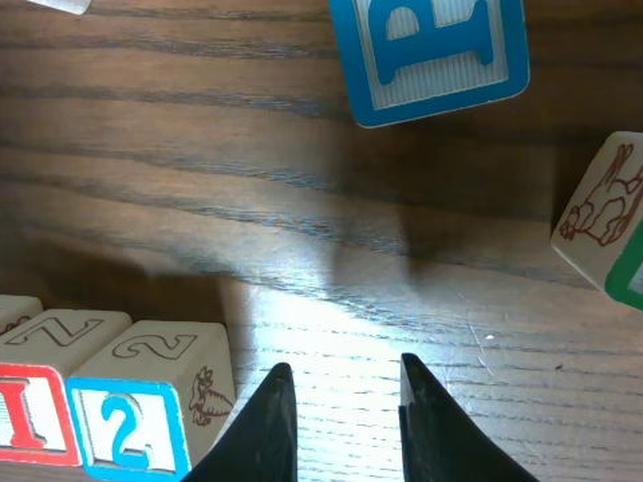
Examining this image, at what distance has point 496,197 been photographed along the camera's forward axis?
104 millimetres

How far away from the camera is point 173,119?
0.11 meters

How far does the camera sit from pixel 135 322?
134mm

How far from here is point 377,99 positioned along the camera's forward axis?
75 millimetres

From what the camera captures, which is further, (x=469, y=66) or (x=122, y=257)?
(x=122, y=257)

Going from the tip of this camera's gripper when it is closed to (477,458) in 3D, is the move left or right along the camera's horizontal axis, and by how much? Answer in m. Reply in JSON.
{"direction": "right", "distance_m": 0.019}

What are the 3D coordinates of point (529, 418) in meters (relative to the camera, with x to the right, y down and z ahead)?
(0.058, 0.050, 0.119)

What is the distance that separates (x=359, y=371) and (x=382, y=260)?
0.04 m

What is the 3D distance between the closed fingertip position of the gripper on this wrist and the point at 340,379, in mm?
32

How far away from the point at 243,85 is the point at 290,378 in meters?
0.07

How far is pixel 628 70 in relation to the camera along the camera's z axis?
92 mm

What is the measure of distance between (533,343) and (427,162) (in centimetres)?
5.6

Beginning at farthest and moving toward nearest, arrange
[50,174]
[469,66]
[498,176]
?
1. [50,174]
2. [498,176]
3. [469,66]

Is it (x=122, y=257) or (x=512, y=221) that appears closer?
(x=512, y=221)

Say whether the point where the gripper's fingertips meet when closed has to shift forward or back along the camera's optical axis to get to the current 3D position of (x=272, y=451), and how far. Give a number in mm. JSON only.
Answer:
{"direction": "back", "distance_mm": 28}

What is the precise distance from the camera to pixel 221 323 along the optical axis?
0.13 meters

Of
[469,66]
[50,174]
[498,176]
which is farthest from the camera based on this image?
[50,174]

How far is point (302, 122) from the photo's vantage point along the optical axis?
10.8 centimetres

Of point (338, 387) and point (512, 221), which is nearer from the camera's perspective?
point (512, 221)

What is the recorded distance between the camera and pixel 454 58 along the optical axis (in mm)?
71

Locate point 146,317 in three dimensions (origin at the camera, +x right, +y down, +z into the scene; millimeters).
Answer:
(-53, 23, 132)

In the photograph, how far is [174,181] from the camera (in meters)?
0.12

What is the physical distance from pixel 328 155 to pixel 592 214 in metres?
0.06

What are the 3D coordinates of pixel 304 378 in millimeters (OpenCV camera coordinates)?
(-5, 40, 128)

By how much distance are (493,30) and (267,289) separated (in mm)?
84

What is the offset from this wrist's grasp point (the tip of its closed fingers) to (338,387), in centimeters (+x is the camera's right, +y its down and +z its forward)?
(0.3, 0.9, 3.2)

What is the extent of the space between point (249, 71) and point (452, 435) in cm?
9.0
